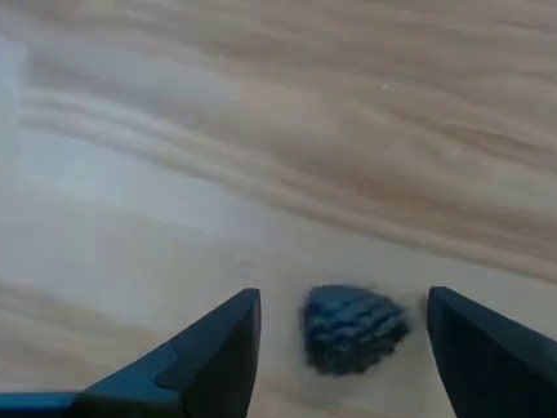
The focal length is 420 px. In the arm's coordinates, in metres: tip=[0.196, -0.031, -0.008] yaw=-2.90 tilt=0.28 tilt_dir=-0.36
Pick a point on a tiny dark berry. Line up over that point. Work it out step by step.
Tiny dark berry: at (350, 330)
Going straight down, the gripper lands at: (348, 303)
Error right in the picture ≈ 0.001 m
Error up in the picture ≈ -0.007 m
Picture right, in the arm's axes = (cos(yaw), sin(yaw)) = (cos(-2.90), sin(-2.90)) = (-0.971, -0.239)
Picture up, in the arm's axes = (-sin(yaw), cos(yaw)) = (0.239, -0.971)
Move = error right * picture right + error up * picture up = 0.001 * (-0.971, -0.239) + (-0.007) * (0.239, -0.971) = (-0.003, 0.007) m
Goal = tip + move = (0.196, -0.031) + (-0.003, 0.007) = (0.193, -0.024) m
Length of the move = sqrt((-0.003)^2 + 0.007^2) = 0.008 m
Lined up before the move (within 0.02 m)? 0.008 < 0.02, so yes
